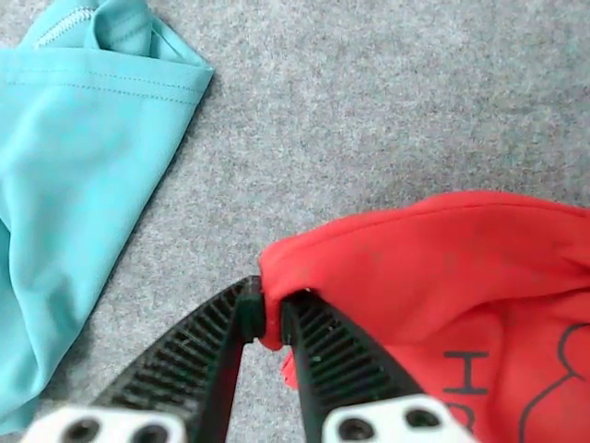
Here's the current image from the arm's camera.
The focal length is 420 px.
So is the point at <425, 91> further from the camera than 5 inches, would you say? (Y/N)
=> Y
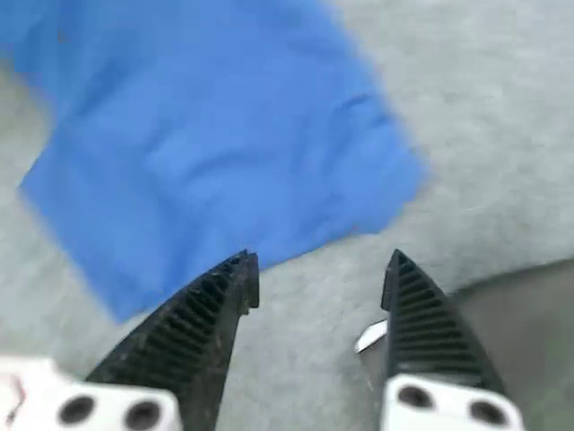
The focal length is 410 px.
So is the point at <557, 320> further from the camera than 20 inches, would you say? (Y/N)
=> N
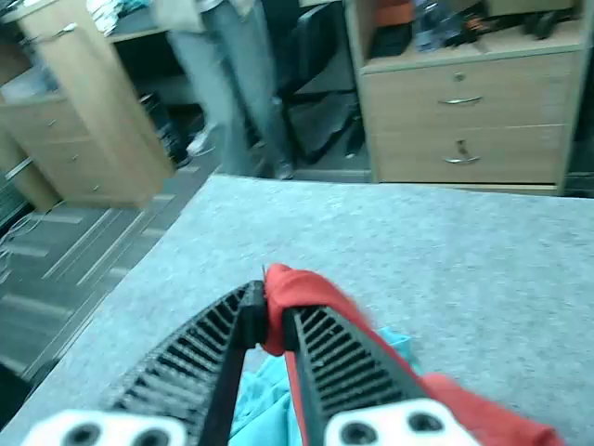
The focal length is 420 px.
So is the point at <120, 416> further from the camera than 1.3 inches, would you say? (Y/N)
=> Y
